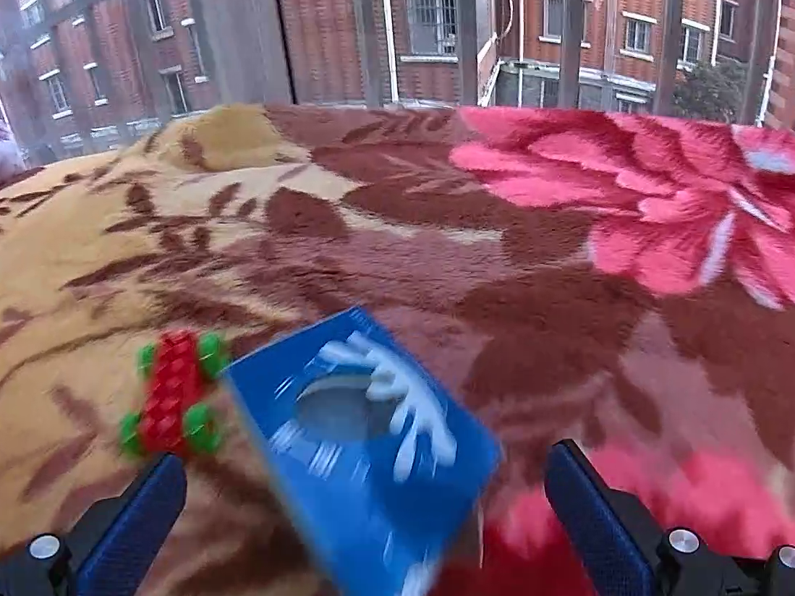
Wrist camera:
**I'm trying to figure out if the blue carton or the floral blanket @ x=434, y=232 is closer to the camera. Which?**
the blue carton

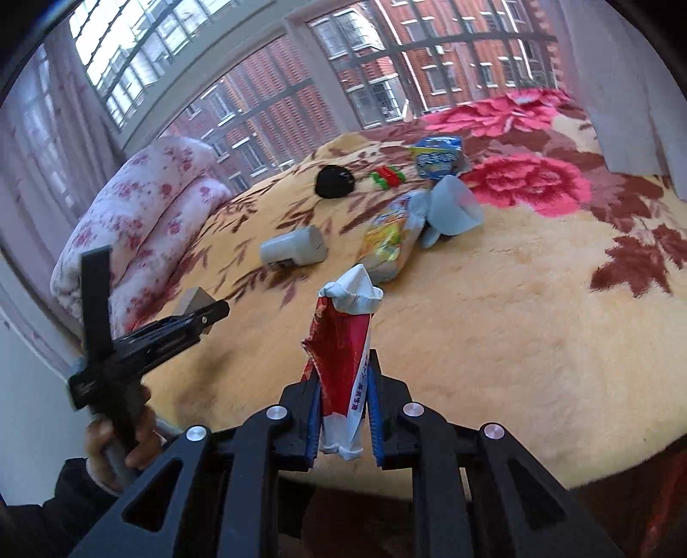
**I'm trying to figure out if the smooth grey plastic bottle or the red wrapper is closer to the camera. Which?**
the red wrapper

